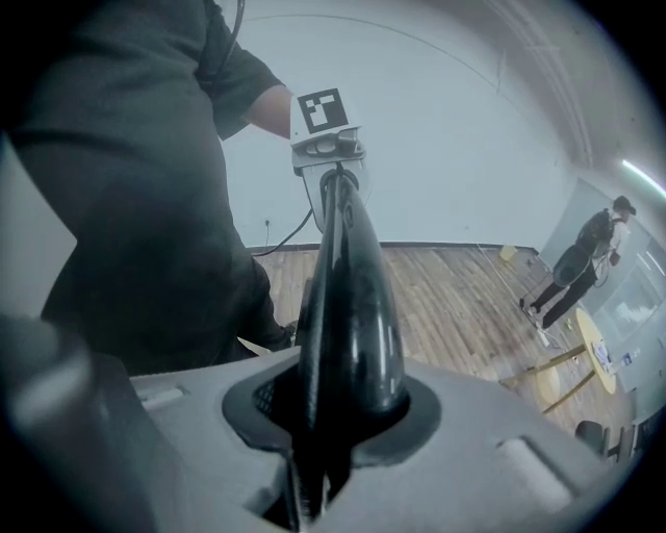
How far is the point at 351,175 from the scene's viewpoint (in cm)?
20.8

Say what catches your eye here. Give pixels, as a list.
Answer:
- bar (349, 313)

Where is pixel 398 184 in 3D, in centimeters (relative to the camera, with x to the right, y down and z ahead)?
(58.6, -77.2, 131.1)

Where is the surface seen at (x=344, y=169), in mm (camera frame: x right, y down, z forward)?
(14, -142, 204)

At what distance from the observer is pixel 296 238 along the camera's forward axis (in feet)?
5.135

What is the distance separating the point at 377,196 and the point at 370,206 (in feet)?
0.376

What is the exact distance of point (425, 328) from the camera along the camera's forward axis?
1035mm

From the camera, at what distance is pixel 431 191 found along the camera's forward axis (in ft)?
4.499

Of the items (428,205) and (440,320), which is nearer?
(440,320)

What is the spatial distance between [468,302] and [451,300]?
21.6cm

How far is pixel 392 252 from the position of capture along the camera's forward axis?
1.710 meters

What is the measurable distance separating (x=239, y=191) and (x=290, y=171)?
48.3cm

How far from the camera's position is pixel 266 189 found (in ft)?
3.985

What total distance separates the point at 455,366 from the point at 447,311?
1.545 ft

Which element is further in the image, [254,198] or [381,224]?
[381,224]

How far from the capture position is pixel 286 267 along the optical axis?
146.0 cm

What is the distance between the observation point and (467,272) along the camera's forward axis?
1527mm

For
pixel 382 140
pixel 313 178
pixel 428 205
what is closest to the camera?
pixel 313 178
